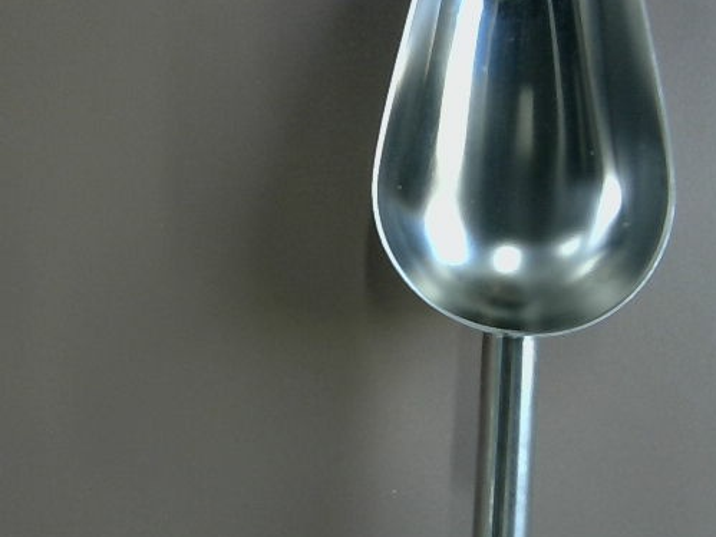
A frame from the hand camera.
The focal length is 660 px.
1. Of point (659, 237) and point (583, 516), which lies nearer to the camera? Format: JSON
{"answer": "point (659, 237)"}
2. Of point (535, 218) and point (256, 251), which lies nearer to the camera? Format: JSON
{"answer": "point (535, 218)"}
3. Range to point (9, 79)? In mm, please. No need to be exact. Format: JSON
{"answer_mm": 284}
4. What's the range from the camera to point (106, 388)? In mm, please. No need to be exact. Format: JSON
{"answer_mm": 298}
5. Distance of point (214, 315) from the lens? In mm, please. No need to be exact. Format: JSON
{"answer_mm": 294}
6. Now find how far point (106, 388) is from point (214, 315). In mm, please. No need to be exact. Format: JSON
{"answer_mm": 60}
